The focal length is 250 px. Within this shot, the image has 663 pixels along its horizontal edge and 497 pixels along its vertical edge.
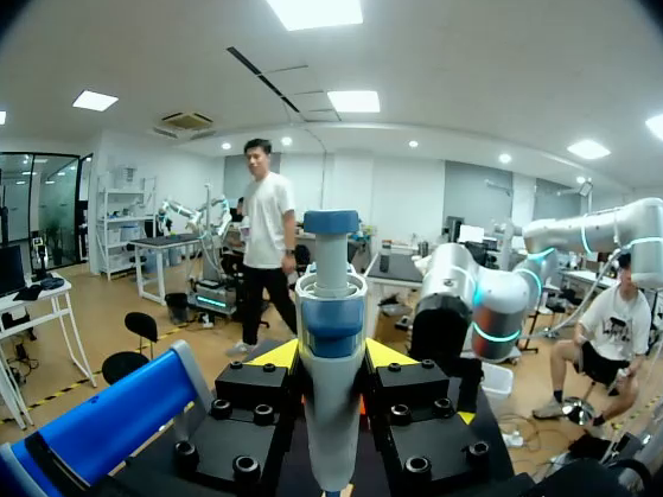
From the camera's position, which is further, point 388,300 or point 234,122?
point 234,122

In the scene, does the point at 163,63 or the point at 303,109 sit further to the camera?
the point at 303,109

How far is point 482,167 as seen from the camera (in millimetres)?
4638

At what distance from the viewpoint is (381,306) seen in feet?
7.90

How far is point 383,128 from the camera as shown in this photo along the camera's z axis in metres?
3.49

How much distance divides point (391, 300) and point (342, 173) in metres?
3.28

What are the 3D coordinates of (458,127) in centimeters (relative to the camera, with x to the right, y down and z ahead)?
(190.8, -181.1, 312.3)

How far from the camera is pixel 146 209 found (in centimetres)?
383.2

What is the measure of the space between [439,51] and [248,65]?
176.5 centimetres

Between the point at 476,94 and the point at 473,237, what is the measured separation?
3.31 meters

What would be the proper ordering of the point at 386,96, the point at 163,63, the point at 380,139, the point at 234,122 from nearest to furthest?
the point at 163,63 < the point at 386,96 < the point at 234,122 < the point at 380,139

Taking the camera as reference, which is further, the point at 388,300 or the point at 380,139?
the point at 380,139

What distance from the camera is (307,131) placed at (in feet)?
12.71

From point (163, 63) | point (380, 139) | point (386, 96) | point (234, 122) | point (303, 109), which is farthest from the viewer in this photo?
point (380, 139)

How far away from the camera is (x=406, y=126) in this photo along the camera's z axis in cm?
333.0

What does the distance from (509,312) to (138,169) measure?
5.30 meters

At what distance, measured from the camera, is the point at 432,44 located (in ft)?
4.59

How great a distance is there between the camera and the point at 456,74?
1.76 meters

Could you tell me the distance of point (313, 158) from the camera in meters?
5.43

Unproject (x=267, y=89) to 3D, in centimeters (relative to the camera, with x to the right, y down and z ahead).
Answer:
(-75.6, -188.2, 248.7)

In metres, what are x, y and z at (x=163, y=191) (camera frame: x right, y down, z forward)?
(-3.454, -1.164, 4.243)

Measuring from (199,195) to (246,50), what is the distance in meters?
4.51

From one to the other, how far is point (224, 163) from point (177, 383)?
6.68 metres
